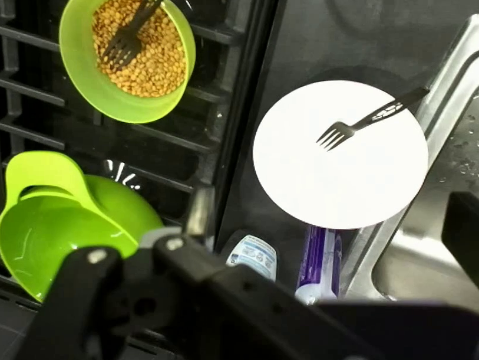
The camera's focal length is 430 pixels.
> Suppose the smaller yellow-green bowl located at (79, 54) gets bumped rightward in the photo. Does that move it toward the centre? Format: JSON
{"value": "yes"}
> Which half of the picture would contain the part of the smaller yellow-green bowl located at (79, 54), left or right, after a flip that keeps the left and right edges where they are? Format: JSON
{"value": "left"}
